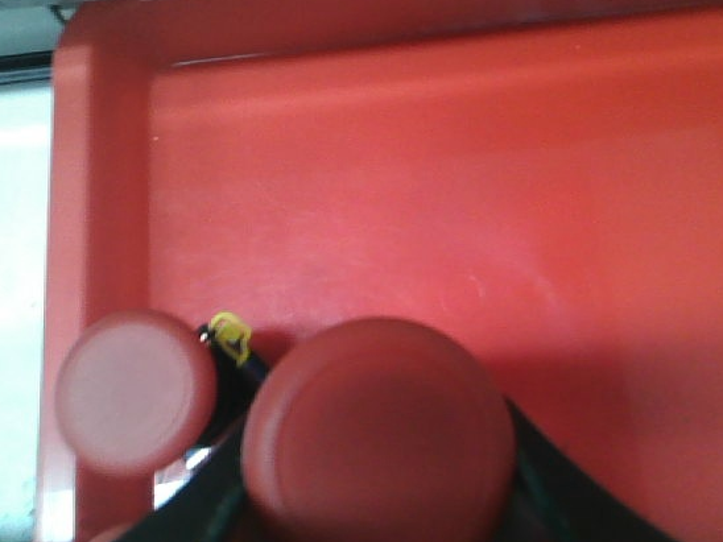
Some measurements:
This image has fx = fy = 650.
camera to the surface at (180, 358) distance pls It's roughly 156 millimetres from the lens.
Quick one: the surface at (279, 500) or the surface at (681, 301), which is farther out from the camera? The farther one is the surface at (681, 301).
Depth-wise, how much farther is the surface at (583, 263) than the surface at (220, 524)? About 157 millimetres further away.
What is the Euclidean distance between the surface at (220, 524) and the surface at (279, 500)? approx 9 millimetres
Depth reading at the surface at (41, 464)? The depth is 197 millimetres.
what's the real distance the surface at (180, 358) to the surface at (681, 301) Somewhere around 171 millimetres.
the depth at the surface at (106, 369)? That's 156 millimetres.
How much distance lies between the surface at (106, 369) and the surface at (583, 263), point to point? Around 162 millimetres.
